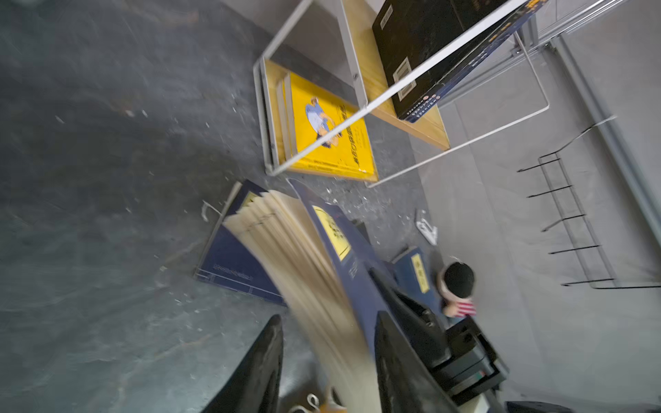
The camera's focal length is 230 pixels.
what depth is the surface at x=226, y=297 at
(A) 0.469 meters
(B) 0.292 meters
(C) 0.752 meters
(B)
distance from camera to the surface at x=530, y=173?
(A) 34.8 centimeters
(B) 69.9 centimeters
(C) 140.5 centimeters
(B)
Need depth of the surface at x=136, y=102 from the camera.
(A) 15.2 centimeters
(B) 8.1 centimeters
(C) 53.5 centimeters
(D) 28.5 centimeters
(D)
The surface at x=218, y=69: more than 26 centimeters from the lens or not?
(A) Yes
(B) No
(A)
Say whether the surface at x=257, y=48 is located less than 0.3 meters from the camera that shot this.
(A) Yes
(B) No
(B)
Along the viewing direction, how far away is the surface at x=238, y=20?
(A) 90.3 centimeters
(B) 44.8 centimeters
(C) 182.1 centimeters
(B)
